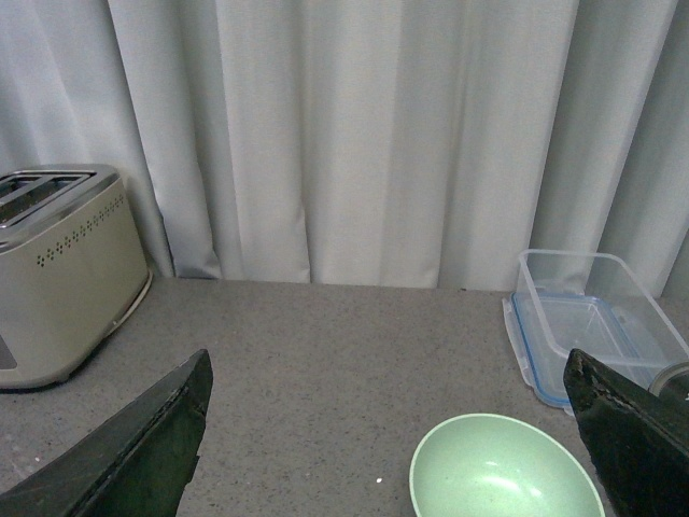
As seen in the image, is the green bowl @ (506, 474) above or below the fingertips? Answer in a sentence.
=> The green bowl @ (506, 474) appears below the fingertips in the image.
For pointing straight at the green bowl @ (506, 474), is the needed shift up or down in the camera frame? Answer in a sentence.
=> For the jaws to point directly at the green bowl @ (506, 474), the camera frame direction is down.
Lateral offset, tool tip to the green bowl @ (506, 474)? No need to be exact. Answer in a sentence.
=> In the left-right direction, the green bowl @ (506, 474) is displaced from the claw by 13cm right.
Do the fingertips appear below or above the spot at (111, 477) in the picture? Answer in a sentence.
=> The fingertips appear above the spot at (111, 477) in the picture.
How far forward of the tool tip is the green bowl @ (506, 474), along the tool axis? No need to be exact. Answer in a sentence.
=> The forward offset of the green bowl @ (506, 474) from the gripper's fingertips along the tool axis is 15cm.
